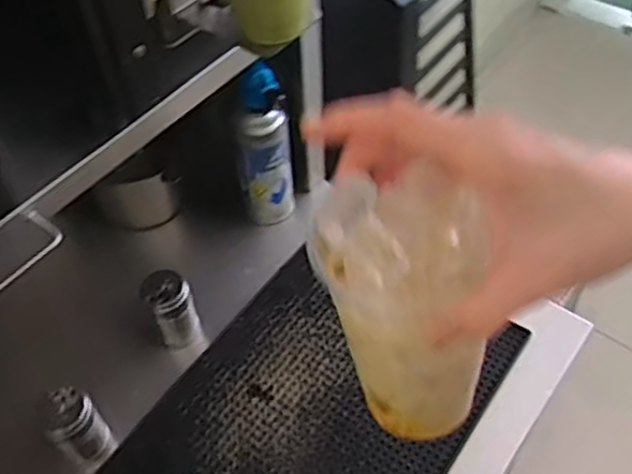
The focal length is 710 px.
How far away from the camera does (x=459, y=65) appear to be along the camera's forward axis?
1952 millimetres

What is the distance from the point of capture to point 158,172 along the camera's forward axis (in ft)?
2.917

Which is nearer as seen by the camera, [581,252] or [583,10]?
[581,252]

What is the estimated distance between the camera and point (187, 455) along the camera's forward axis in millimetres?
765

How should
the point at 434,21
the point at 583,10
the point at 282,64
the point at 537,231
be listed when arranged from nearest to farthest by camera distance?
the point at 537,231
the point at 282,64
the point at 434,21
the point at 583,10

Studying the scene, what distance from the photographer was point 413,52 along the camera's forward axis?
1002 mm

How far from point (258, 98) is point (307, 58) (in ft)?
0.242

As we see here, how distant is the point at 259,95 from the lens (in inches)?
31.31

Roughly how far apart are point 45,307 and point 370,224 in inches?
33.00

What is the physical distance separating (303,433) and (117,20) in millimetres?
461

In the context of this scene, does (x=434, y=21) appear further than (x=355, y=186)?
Yes

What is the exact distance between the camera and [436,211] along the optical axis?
31.5cm

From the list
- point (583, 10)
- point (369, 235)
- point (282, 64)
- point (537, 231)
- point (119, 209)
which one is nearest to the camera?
point (537, 231)

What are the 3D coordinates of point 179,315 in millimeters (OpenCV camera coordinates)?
(-153, 88, 799)

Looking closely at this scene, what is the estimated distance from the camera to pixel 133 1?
512mm

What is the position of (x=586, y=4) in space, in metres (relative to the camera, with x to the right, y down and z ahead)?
(0.969, -0.833, 2.526)

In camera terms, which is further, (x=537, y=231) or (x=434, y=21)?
(x=434, y=21)

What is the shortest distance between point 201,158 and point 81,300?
257mm

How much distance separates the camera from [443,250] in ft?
1.033

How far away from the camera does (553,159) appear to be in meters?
0.284

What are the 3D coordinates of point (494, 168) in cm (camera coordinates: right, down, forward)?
(7.1, -2.7, 28.0)

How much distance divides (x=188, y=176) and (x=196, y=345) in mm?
265

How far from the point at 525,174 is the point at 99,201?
2.437 feet
